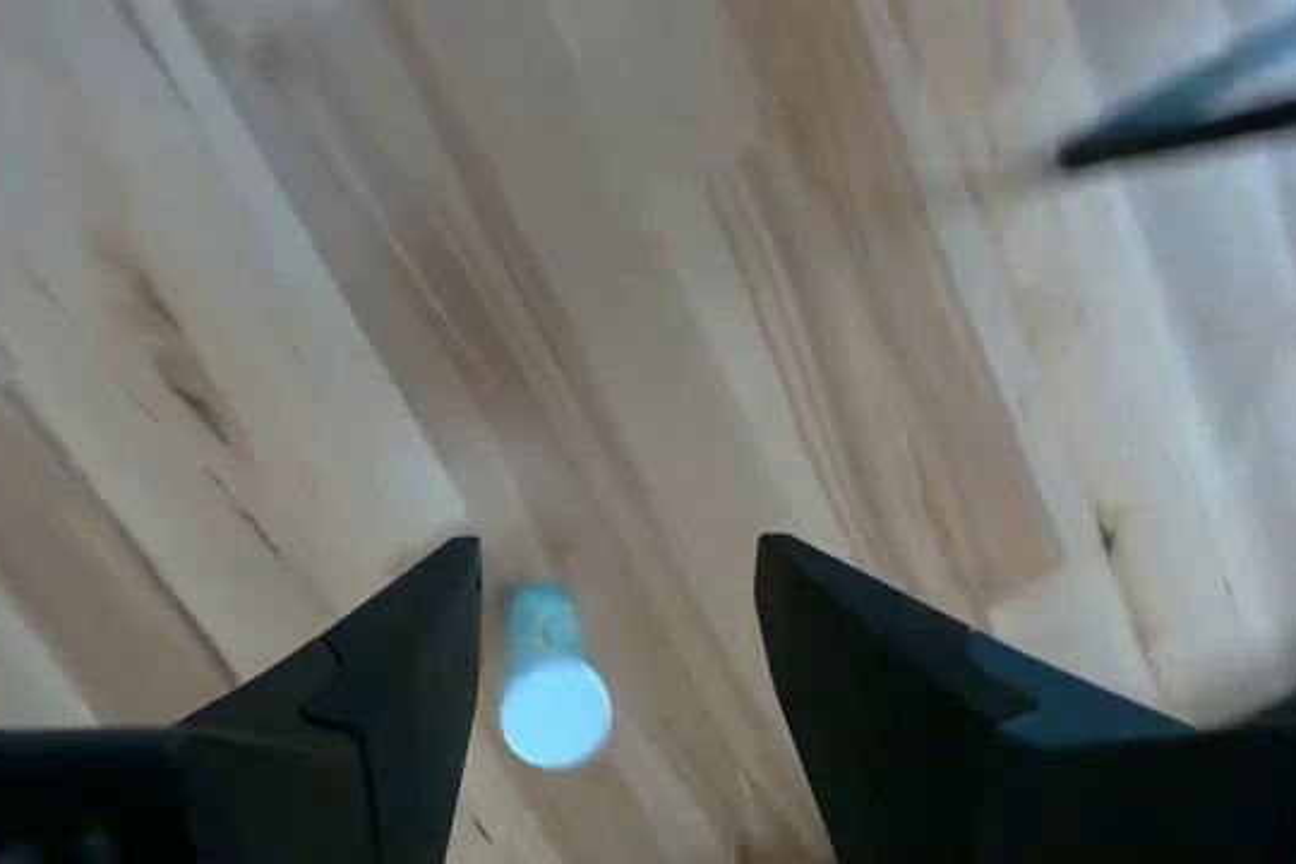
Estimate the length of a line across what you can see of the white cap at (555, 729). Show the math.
Actual span: about 2.6 cm
Opposite edges: (555, 661), (555, 769)
Span in pixels = 769 - 661 = 108 px
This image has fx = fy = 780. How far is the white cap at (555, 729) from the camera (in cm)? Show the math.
Depth = focal length * actual span / span in pixels = 780 * 2.6 / 108 = 18.8 cm
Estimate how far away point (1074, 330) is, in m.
0.242
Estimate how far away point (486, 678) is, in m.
0.245
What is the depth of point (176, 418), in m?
0.221
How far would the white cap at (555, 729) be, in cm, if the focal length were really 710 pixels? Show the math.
Depth = focal length * actual span / span in pixels = 710 * 2.6 / 108 = 17.1 cm
